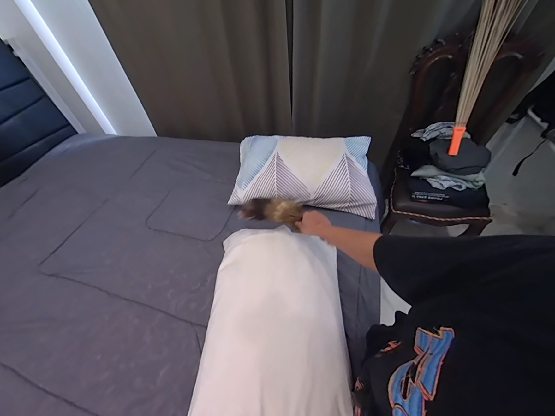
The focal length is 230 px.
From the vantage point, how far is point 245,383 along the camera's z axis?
53.7 centimetres

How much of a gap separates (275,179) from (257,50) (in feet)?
2.095

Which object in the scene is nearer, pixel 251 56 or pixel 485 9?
pixel 485 9

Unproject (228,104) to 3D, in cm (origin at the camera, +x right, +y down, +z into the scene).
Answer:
(-29.8, -62.3, 141.3)

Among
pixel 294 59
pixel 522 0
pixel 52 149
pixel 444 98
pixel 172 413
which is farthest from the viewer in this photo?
pixel 52 149

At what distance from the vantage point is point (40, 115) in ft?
4.389

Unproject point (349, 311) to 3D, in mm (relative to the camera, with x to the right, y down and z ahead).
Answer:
(226, 323, 731)

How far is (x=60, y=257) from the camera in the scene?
93.4 cm

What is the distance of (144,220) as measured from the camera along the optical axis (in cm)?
104.7

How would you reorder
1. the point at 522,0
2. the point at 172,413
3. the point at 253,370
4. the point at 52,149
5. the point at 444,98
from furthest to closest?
the point at 52,149
the point at 444,98
the point at 522,0
the point at 172,413
the point at 253,370

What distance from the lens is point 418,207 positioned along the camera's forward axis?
1.166 metres

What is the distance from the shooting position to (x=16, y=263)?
0.921 meters

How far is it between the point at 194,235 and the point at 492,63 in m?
1.382

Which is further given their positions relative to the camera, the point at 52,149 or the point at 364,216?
the point at 52,149

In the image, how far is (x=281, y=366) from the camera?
547 millimetres

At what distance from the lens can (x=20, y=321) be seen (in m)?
0.779

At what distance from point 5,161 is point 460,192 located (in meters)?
2.316

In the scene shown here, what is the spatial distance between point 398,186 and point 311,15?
889 millimetres

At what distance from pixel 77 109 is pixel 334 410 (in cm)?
199.8

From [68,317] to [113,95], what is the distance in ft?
4.094

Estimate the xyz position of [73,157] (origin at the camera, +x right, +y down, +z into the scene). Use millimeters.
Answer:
(-1161, -288, 1331)

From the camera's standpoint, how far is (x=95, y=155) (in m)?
1.357

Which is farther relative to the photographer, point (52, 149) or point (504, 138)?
point (52, 149)
